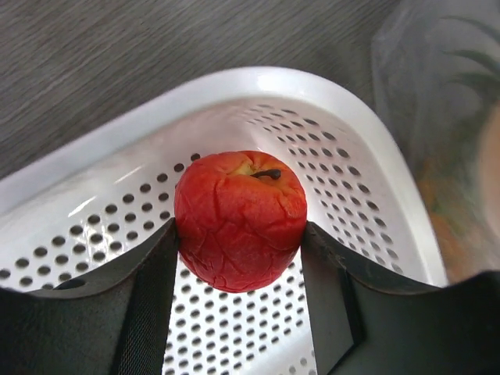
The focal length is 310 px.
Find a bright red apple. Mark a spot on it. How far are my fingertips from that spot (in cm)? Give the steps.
Where the fingertips would meet: pixel (243, 226), depth ~ 14.9 cm
Bright red apple: pixel (240, 206), depth ~ 12.1 cm
Ahead = object depth - fingertip depth = 12.1 - 14.9 = -2.8 cm
Right of the fingertips ~ -0.1 cm
Down from the fingertips ~ -1.1 cm
Distance = sqrt(ahead**2 + right**2 + down**2) = sqrt((-2.8)**2 + (-0.1)**2 + (-1.1)**2) = 3.0 cm
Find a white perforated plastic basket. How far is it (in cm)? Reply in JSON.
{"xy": [92, 199], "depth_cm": 17.8}
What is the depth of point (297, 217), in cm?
12.6
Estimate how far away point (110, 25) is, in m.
0.164
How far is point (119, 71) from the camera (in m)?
0.170
